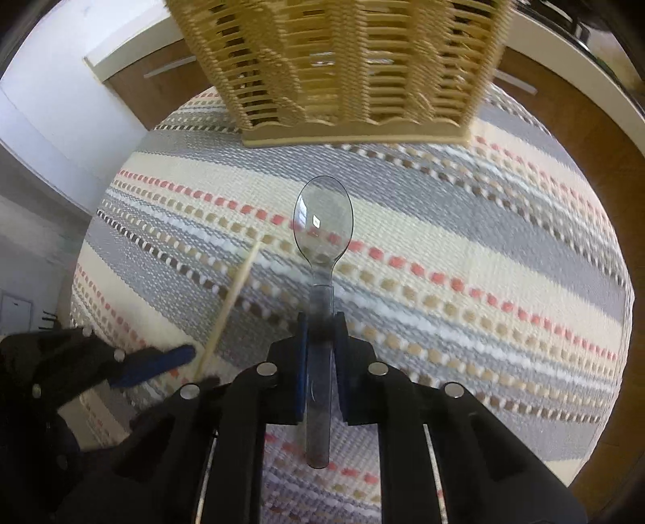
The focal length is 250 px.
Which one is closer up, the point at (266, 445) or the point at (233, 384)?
the point at (233, 384)
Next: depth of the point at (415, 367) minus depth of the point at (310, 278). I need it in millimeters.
approximately -21 millimeters
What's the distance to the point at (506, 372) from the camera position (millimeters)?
approximately 98 millimeters
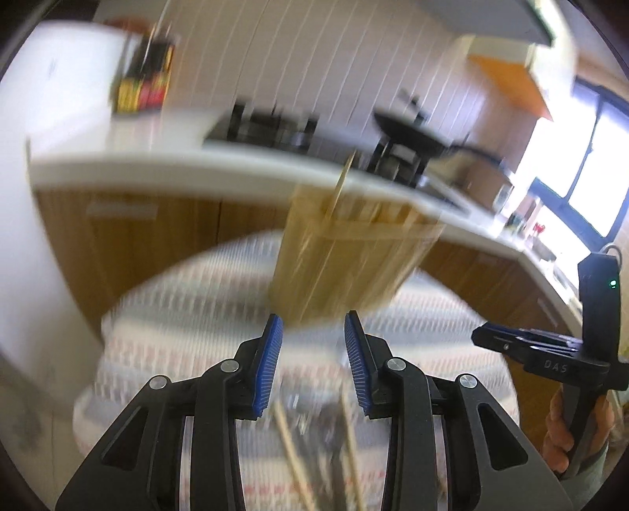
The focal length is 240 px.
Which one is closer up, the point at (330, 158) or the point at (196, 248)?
the point at (196, 248)
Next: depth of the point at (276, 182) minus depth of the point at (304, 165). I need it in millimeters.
approximately -65 millimeters
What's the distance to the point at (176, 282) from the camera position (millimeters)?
approximately 272 millimeters
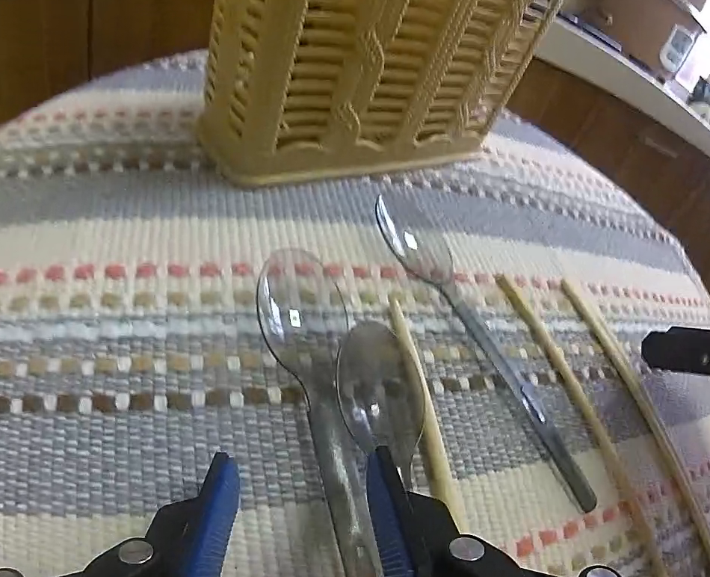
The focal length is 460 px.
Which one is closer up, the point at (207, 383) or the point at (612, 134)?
the point at (207, 383)
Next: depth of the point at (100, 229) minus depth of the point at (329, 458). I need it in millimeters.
approximately 32 millimeters
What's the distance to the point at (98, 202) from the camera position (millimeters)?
approximately 187 millimeters
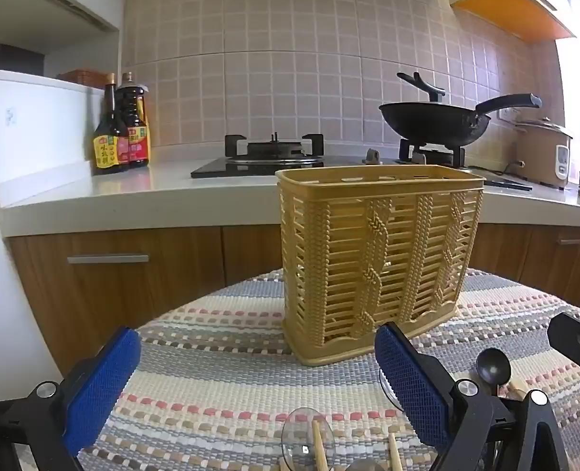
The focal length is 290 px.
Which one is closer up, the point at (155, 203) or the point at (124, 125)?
the point at (155, 203)
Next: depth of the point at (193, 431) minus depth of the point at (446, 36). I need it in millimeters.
approximately -683 millimeters
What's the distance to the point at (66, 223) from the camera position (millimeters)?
approximately 338 millimeters
